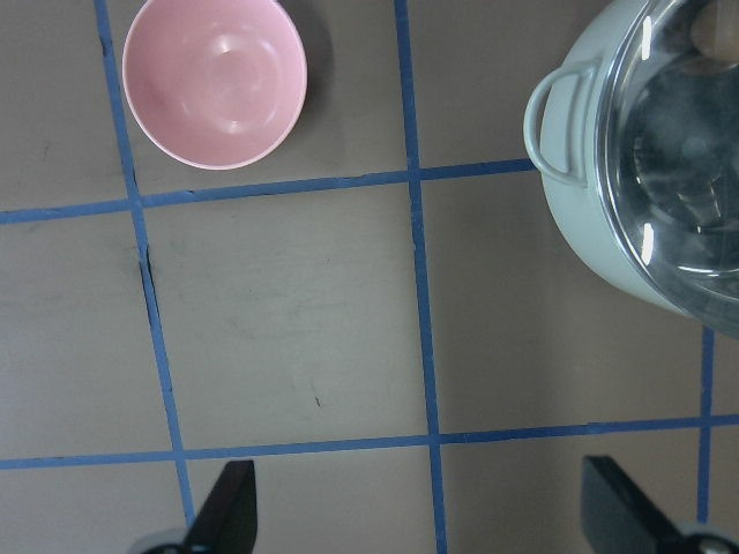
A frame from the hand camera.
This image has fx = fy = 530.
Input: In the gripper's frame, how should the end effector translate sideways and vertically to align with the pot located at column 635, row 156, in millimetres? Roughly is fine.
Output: 181 to the right / 123 up
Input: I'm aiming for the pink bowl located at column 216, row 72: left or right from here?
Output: left
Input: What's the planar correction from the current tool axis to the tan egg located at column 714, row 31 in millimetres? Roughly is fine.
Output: 209 to the right / 197 up
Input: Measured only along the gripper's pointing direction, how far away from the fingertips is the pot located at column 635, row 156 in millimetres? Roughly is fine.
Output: 246
